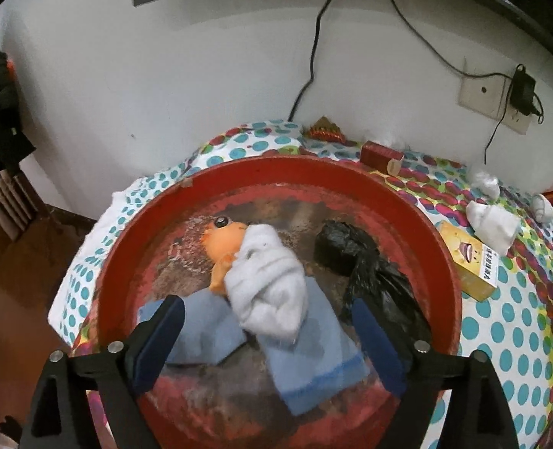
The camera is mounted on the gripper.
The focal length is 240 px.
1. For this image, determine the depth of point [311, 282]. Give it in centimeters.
16.2 centimeters
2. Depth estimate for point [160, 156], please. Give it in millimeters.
569 millimeters
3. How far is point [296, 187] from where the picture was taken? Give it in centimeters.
29.9 centimeters
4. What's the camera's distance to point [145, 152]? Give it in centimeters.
57.4 centimeters
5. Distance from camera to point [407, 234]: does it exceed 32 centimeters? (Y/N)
N
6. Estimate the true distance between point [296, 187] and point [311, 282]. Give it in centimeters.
16.3 centimeters
